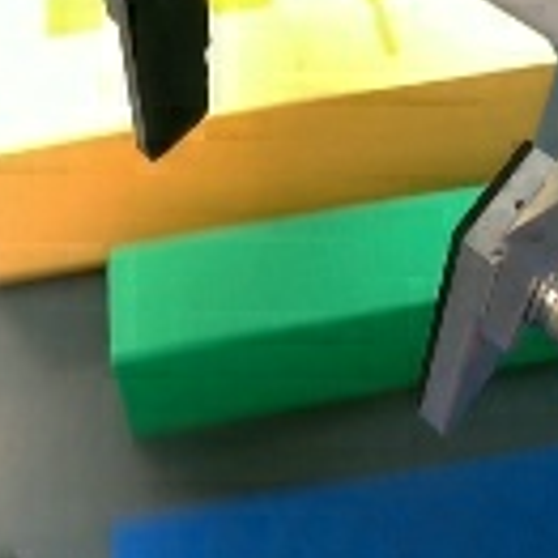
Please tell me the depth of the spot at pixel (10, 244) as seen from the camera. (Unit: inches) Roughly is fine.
10 in or so.

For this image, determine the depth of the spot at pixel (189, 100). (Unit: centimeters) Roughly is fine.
Approximately 17 cm.

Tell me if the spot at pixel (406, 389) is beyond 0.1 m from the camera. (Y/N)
Y

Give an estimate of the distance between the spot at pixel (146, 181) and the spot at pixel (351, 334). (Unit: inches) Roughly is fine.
My estimate is 4 in.

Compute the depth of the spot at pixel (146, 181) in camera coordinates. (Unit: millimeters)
255 mm, roughly.

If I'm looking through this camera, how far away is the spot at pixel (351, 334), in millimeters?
226 mm.

